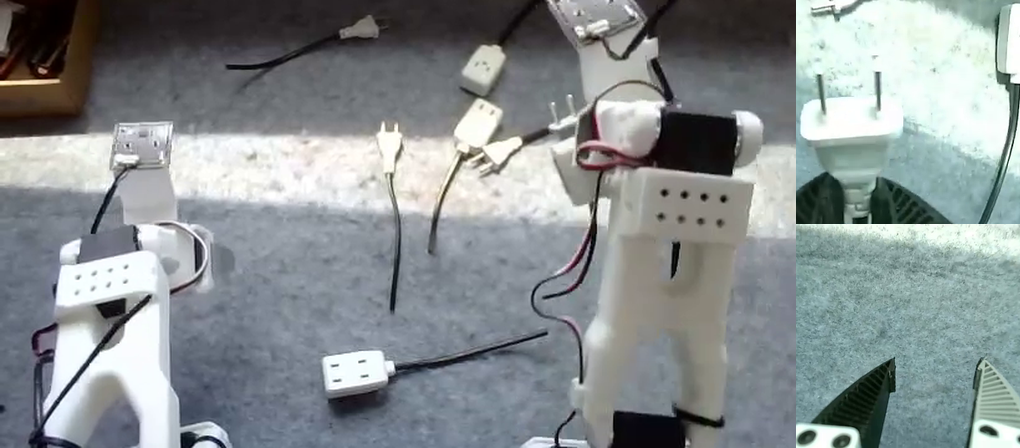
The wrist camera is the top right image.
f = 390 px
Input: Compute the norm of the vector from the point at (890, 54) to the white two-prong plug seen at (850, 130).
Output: 19.1 centimeters
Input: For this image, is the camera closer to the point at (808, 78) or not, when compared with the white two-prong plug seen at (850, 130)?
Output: No
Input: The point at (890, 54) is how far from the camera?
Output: 28.6 centimeters
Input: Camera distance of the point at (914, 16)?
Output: 29.0 centimeters
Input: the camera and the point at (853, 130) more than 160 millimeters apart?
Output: No
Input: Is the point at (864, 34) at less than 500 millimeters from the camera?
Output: Yes
